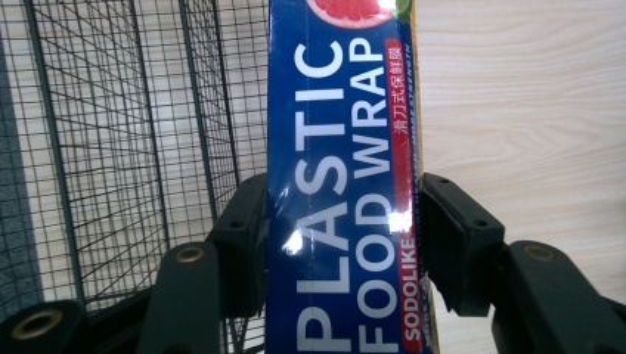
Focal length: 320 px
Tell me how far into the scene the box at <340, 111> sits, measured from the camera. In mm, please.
83 mm.
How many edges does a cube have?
A cube has twelve edges.
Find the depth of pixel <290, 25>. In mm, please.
86 mm.
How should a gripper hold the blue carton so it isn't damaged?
Squeeze its sides gently but firmly so the cardboard doesn't get crushed.
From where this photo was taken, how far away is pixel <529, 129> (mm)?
362 mm.
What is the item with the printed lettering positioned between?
It is between the two dark jaws of the gripper.
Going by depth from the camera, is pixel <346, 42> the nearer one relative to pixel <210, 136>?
Yes.
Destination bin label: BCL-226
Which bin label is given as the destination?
The destination bin label is BCL-226.
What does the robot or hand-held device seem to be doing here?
Gripping a packaged item
